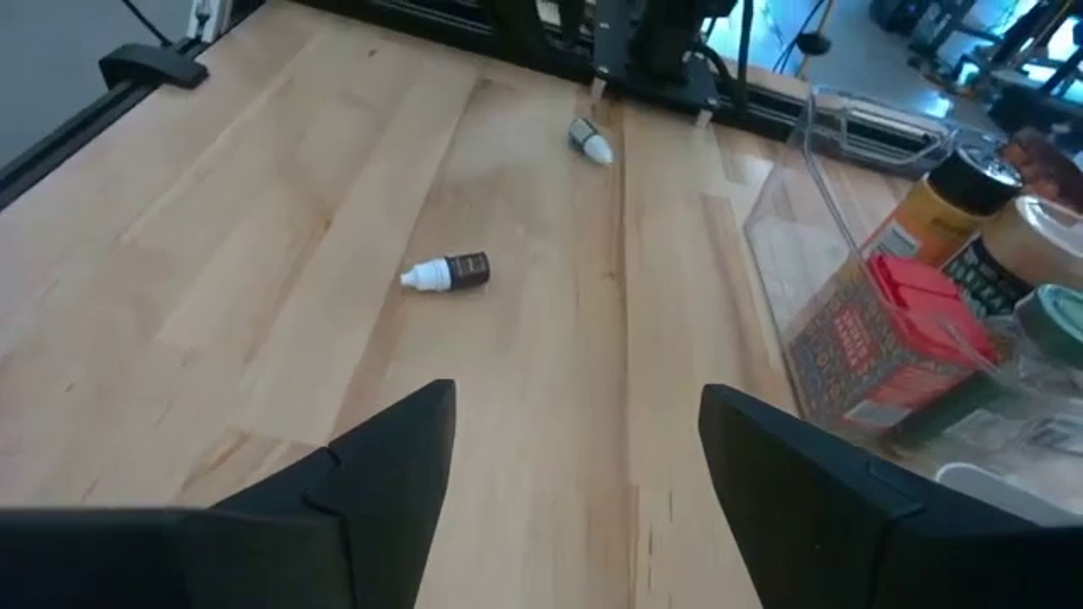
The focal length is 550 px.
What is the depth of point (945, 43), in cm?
385.2
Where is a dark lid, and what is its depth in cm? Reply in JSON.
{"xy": [975, 180], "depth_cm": 32.1}
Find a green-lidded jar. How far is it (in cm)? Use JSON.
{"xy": [984, 408], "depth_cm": 26.1}
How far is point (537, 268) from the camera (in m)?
0.34
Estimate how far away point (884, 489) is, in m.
0.06
